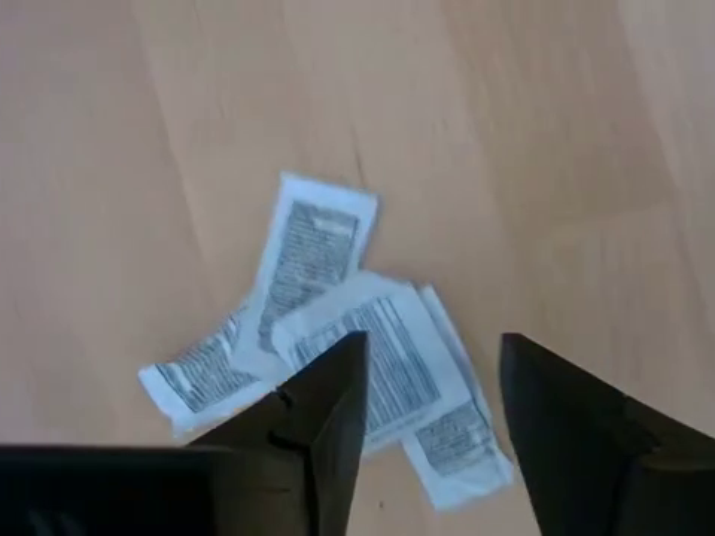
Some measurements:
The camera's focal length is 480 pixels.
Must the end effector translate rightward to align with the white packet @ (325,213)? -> no
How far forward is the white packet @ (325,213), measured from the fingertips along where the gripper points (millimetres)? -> 47
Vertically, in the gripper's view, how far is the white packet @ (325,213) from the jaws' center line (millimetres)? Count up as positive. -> 22
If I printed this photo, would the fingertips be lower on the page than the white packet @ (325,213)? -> yes
